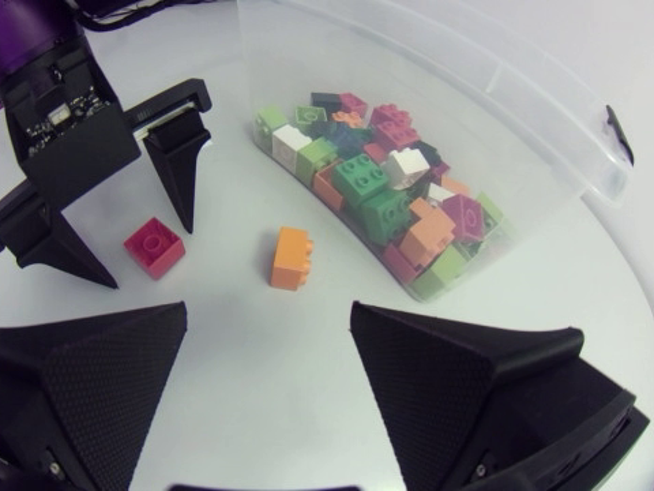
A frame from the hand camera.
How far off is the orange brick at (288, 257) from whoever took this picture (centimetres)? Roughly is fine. 20 cm
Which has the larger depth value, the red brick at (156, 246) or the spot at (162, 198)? the spot at (162, 198)
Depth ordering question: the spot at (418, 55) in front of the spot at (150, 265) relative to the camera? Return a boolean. true
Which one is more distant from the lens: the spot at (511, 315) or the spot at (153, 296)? the spot at (511, 315)
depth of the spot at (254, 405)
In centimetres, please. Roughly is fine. 17 cm
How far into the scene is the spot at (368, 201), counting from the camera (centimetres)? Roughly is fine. 21 cm
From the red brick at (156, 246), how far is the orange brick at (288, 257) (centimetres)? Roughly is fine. 10 cm
